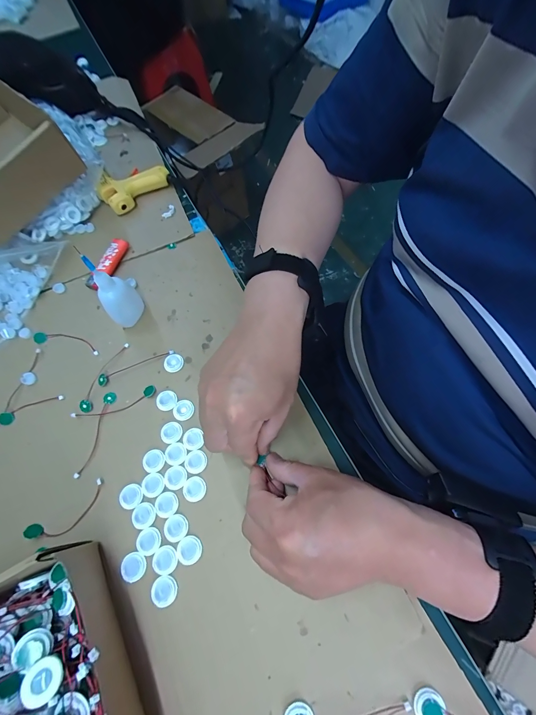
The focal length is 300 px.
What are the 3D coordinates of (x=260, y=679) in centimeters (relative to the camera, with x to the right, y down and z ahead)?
(-0.6, 26.0, 24.2)

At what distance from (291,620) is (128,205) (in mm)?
546

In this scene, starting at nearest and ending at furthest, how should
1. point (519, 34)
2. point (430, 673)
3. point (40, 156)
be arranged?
point (519, 34), point (430, 673), point (40, 156)

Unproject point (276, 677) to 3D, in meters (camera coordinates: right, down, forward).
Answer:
(0.007, 0.258, 0.241)

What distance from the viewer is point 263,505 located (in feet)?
0.796

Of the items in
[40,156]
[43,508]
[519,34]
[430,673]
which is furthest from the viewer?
[40,156]

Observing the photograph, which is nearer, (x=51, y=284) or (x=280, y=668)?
(x=280, y=668)

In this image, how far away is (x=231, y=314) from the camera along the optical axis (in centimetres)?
38.1

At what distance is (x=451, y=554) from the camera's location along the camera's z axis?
20.9 centimetres

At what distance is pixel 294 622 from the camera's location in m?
0.257

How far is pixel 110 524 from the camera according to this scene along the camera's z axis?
0.295 m

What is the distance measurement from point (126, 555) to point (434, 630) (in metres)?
0.274

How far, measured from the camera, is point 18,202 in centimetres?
48.8

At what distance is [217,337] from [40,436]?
0.225 meters

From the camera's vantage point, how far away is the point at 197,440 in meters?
0.320

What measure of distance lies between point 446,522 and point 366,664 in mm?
137

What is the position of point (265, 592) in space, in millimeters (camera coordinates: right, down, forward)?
(-2, 210, 268)

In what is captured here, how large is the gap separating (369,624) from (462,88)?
411mm

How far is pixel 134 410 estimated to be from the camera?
0.341 metres

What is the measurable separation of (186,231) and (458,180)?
34.5 centimetres

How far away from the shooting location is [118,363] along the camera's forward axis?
359mm

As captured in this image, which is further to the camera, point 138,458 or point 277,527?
point 138,458

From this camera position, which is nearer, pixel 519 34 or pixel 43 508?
pixel 519 34
